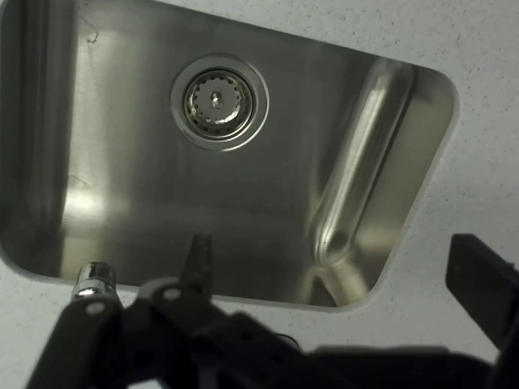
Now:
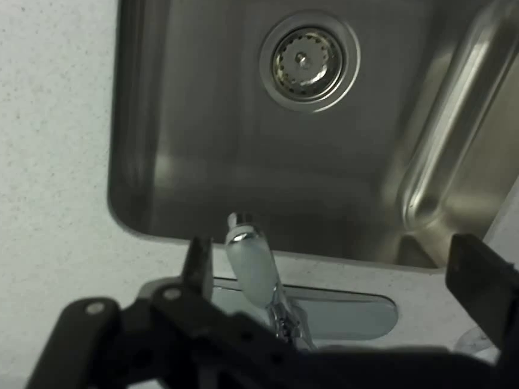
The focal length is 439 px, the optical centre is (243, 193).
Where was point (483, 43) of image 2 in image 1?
[381, 90]
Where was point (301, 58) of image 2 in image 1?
[214, 98]
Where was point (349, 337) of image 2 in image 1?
hidden
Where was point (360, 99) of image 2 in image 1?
[271, 139]
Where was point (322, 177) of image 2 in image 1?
[237, 213]
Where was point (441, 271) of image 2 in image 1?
[342, 308]
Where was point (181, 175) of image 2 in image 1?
[94, 210]
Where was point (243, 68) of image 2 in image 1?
[154, 107]
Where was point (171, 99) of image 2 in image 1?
[81, 135]
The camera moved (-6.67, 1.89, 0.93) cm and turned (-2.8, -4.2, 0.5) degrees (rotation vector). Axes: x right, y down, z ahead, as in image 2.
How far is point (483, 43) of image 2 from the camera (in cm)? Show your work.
In image 1: (381, 90)
Lens distortion: small
Corrected for the turn = (381, 90) rotated by (2.8, 4.2, -0.5) degrees = (418, 63)
Shift in x = 418 - 483 = -65 px
Pixels from centre = 418 - 243 = 175 px
Depth = (focal length * move right - pixels from centre * move ahead) / shift = (439 * (-6.67) - 175 * 0.93) / (-65) = (-2928.13 - 162.75) / (-65) = -3090.88 / (-65) = 47.6 cm
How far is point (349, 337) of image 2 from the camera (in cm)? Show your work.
In image 1: hidden, so can't triangulate
Estimated depth: about 48.8 cm
